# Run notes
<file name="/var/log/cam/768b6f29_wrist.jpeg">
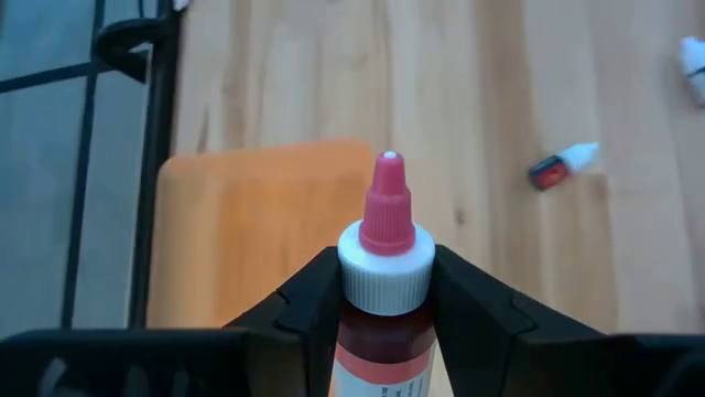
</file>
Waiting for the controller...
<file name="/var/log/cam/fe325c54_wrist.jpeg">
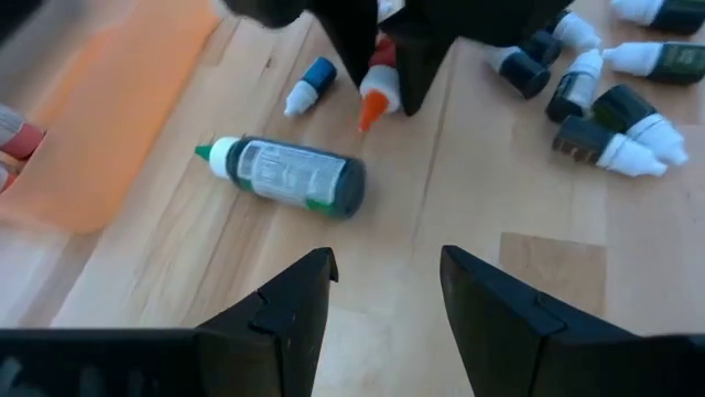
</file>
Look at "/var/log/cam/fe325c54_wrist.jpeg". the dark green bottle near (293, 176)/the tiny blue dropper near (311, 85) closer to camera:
dark green bottle
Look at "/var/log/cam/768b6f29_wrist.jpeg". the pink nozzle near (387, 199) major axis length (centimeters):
2.7
